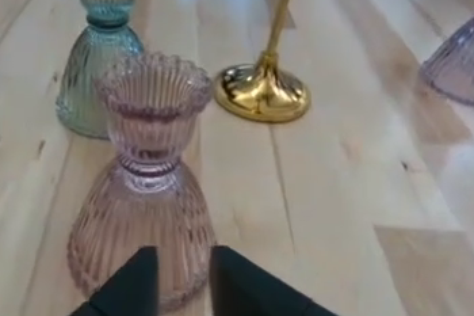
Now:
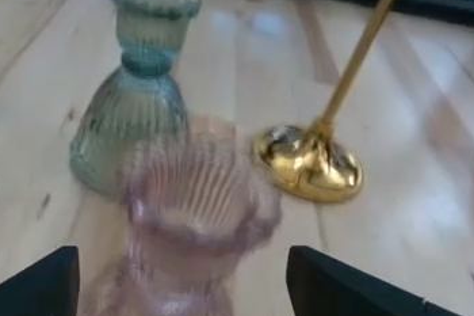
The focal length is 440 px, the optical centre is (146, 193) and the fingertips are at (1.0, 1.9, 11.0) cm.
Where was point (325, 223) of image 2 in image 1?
[277, 138]
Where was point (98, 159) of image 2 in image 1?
[79, 107]
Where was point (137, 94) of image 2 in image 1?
[103, 48]
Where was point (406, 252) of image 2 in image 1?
[346, 152]
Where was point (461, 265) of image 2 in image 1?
[393, 157]
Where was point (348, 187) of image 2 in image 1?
[296, 104]
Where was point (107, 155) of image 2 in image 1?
[87, 102]
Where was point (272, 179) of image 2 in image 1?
[232, 109]
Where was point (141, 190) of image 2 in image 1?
[114, 91]
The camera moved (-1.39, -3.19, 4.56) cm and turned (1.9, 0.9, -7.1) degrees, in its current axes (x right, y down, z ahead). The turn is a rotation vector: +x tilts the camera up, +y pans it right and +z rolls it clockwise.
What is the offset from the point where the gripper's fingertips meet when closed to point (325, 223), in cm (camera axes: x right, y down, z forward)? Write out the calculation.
Same point in image 1: (277, 138)
Lens distortion: small
Corrected for the turn = (277, 138) rotated by (-1.9, -0.9, 7.1) degrees = (274, 169)
Shift in y = 169 - 223 = -54 px
Pixels from centre = 169 - 193 = -24 px
Depth = (focal length × move down - pixels from centre × move ahead) / shift = (440 × (-3.19) - (-24) × 4.56) / (-54) = (-1403.6 - (-109.44)) / (-54) = -1294.16 / (-54) = 24.0 cm
Right of the camera = (x - centre x) × depth / focal length = (325 - 146) × 24.0 / 440 = 9.8 cm
Down from the camera = (y - centre y) × depth / focal length = (223 - 193) × 24.0 / 440 = 1.6 cm
From the fingertips = (right, down, depth) - fingertips = (9.8, 1.6, 24.0) - (1.0, 1.9, 11.0) = (8.8, -0.3, 13.0) cm
Would closing now pinch that exact spot? no
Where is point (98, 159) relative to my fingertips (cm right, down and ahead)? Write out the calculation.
Same point in image 1: (79, 107)
Lens distortion: small
Corrected for the turn = (79, 107) rotated by (-1.9, -0.9, 7.1) degrees = (83, 114)
Shift in y = 114 - 159 = -45 px
Pixels from centre = 114 - 193 = -79 px
Depth = (focal length × move down - pixels from centre × move ahead) / shift = (440 × (-3.19) - (-79) × 4.56) / (-45) = (-1403.6 - (-360.24)) / (-45) = -1043.36 / (-45) = 23.2 cm
Right of the camera = (x - centre x) × depth / focal length = (98 - 146) × 23.2 / 440 = -2.5 cm
Down from the camera = (y - centre y) × depth / focal length = (159 - 193) × 23.2 / 440 = -1.8 cm
From the fingertips = (right, down, depth) - fingertips = (-2.5, -1.8, 23.2) - (1.0, 1.9, 11.0) = (-3.5, -3.7, 12.2) cm
Would closing now pinch that exact spot? no
